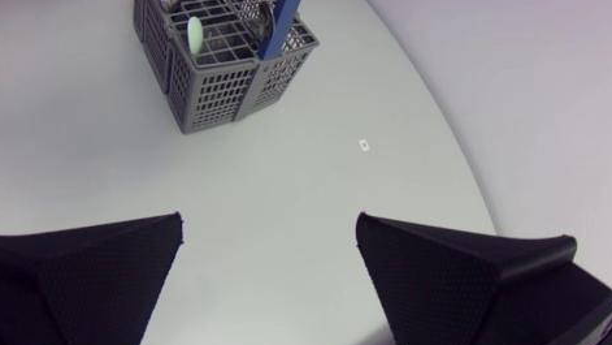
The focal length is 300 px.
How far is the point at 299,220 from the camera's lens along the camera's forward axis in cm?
34.4

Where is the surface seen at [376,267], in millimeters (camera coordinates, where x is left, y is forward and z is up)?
(-24, 93, -32)

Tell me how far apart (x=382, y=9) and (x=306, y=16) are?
0.826 feet

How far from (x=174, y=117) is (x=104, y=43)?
0.543 ft

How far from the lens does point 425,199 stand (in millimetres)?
452

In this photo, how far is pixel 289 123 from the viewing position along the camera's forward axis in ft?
1.283

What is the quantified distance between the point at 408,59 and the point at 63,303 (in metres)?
0.697

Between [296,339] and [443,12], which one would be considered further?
[443,12]

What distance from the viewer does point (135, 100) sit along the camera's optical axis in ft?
1.002

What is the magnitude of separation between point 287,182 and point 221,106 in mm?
121

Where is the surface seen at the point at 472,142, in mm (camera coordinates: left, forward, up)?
(-354, 554, 55)

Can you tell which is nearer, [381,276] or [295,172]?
[381,276]

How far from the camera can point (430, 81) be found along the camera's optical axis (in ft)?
1.959

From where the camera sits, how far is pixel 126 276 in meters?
0.061

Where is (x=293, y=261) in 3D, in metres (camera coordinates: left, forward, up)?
(0.013, 0.321, -0.099)

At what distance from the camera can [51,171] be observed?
23.0 cm

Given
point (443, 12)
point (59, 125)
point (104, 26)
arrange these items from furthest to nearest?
point (443, 12)
point (104, 26)
point (59, 125)

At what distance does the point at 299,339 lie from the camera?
0.289 m

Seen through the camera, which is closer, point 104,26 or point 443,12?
point 104,26

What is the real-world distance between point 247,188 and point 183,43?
17.2 cm

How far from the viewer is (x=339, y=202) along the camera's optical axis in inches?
14.89

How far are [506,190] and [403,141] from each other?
0.267 meters

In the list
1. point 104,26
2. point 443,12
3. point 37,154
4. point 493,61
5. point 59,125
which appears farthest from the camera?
point 443,12
